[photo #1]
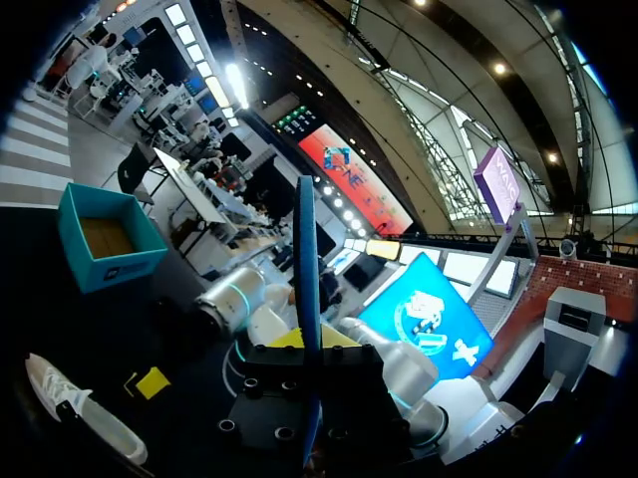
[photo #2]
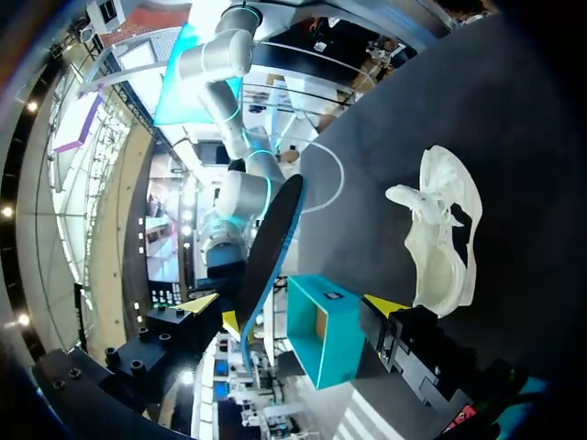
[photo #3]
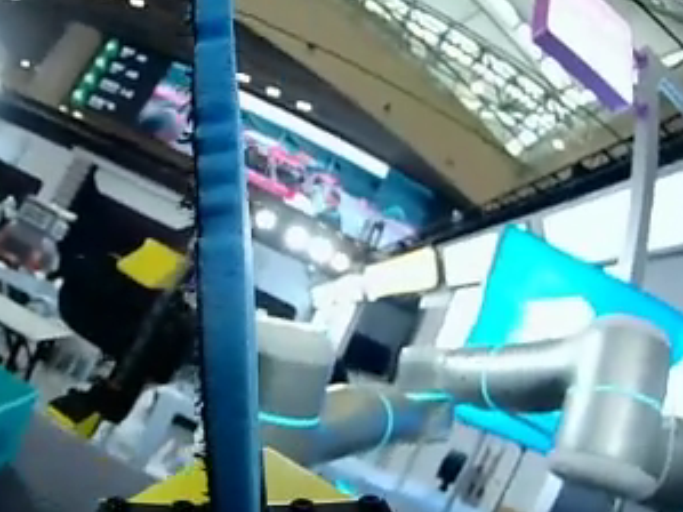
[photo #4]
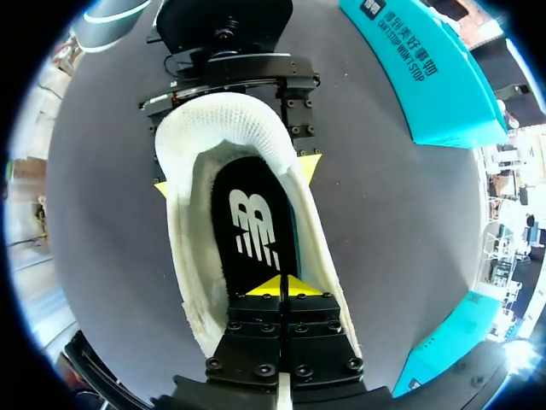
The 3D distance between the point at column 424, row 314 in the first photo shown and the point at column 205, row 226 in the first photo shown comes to 234 centimeters.
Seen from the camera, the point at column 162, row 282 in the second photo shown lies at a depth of 541 centimeters.
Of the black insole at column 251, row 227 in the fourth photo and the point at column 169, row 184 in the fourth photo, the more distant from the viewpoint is the black insole at column 251, row 227 in the fourth photo.
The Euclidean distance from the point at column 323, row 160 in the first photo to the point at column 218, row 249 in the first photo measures 481 centimeters.
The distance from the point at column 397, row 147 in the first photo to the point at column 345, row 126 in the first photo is 183 centimeters.
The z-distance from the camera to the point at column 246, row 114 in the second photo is 353 centimeters.
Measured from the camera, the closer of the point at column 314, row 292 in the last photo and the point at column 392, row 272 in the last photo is the point at column 314, row 292 in the last photo.
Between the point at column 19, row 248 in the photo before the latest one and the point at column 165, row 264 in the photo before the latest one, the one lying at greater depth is the point at column 19, row 248 in the photo before the latest one.
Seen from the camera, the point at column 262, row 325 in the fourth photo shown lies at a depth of 7 centimeters.
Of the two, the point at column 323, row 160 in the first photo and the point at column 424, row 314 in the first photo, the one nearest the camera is the point at column 424, row 314 in the first photo.
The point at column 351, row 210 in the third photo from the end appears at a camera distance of 60 centimeters.
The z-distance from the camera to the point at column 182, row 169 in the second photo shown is 558 centimeters.
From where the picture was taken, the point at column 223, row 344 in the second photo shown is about 529 centimeters away.
